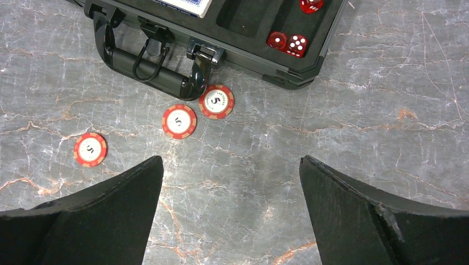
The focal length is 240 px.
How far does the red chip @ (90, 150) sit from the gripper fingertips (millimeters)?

205

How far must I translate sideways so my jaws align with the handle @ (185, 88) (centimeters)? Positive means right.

-5.0

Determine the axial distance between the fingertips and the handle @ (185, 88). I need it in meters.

0.116

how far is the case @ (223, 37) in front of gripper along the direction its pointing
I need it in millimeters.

131

